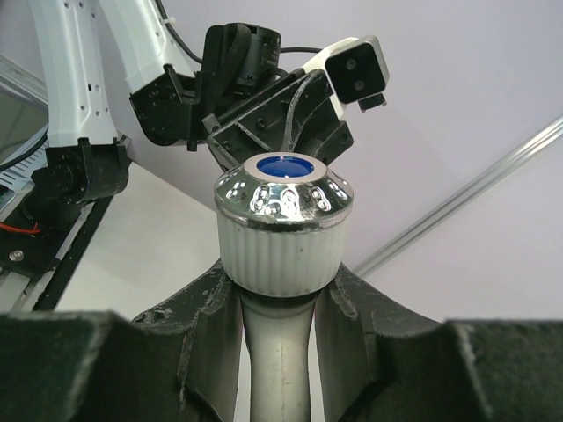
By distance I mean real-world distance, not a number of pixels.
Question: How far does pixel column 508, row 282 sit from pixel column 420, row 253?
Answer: About 23 cm.

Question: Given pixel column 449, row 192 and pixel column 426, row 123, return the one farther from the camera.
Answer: Pixel column 449, row 192.

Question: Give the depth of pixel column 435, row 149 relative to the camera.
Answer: About 83 cm.

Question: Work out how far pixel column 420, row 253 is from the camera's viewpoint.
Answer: About 93 cm.

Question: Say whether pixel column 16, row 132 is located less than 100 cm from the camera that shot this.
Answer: Yep.

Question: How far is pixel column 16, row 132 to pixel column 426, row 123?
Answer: About 81 cm.

